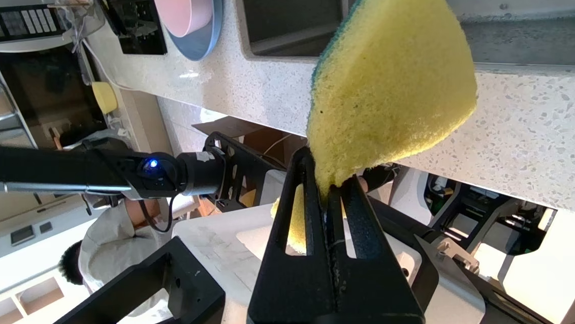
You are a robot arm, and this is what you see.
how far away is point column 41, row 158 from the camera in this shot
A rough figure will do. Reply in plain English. That's 48 cm.
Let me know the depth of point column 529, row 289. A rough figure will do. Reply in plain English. 92 cm, roughly.
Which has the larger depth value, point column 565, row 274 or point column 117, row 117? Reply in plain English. Point column 117, row 117.
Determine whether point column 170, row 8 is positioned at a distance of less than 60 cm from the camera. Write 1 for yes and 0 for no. 1
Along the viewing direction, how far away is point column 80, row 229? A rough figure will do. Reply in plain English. I'd estimate 307 cm.
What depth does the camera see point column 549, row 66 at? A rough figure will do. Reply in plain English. The depth is 23 cm.
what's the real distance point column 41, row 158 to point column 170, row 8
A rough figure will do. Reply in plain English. approx 29 cm
